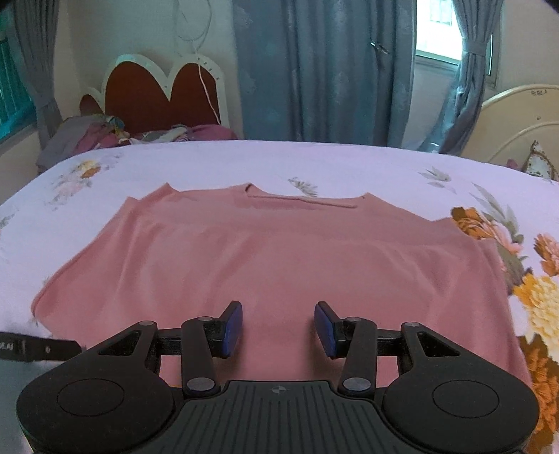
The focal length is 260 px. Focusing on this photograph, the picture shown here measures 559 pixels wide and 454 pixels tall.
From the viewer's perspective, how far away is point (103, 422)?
0.033 m

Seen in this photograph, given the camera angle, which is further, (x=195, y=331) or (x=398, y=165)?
(x=398, y=165)

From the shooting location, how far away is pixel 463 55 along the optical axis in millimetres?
782

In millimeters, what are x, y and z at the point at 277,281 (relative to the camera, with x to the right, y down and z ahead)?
(-1, 48, 228)

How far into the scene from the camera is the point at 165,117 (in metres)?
1.418

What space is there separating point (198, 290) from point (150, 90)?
161.4 cm

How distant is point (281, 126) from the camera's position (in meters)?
1.271

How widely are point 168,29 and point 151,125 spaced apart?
64.2 centimetres

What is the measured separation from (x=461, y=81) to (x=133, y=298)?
4.580 feet

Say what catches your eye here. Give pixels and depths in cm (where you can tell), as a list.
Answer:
- bedsheet (350, 164): 42.2 cm
- cream headboard (528, 118)

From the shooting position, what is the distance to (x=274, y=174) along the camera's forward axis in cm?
41.6

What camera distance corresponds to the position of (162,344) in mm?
80

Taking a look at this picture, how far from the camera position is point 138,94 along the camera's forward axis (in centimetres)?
135.8

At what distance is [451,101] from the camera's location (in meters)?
0.954

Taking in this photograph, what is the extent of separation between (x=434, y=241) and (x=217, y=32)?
1.469 meters

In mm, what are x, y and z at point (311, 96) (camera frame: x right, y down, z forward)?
(152, -627, 1150)

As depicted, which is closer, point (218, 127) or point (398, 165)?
point (398, 165)

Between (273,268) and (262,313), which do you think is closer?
(262,313)
